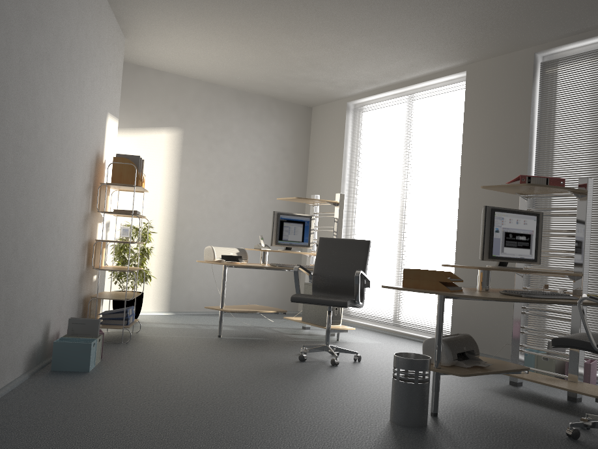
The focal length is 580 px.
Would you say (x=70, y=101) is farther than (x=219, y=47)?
No

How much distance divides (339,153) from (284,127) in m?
0.92

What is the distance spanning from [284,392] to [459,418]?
109cm

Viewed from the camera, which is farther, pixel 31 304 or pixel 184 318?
pixel 184 318

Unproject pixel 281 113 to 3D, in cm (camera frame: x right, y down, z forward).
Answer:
(-24, -157, 813)

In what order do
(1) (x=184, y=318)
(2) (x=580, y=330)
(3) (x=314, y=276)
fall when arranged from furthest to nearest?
(1) (x=184, y=318)
(3) (x=314, y=276)
(2) (x=580, y=330)

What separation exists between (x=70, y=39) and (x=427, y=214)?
4.19 m

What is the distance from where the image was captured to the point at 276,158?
808 cm

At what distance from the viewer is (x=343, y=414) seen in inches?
130

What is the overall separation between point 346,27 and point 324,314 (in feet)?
9.31

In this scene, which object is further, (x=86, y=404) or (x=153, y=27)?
(x=153, y=27)

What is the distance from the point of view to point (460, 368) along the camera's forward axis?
3435 mm

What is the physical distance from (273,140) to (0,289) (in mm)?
5314

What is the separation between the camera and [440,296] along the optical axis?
3405 millimetres

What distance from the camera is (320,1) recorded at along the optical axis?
482cm

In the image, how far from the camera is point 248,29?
5.57m

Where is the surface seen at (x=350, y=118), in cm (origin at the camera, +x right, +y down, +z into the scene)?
(69, -142, 779)

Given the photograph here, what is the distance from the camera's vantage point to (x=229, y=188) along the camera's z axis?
25.2 ft

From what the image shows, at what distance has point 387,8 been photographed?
486cm

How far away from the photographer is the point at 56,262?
163 inches

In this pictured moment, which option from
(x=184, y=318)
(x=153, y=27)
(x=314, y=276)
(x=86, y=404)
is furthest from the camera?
(x=184, y=318)

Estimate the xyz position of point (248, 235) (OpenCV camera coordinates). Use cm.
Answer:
(-68, 15, 784)

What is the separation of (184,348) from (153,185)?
8.93 feet
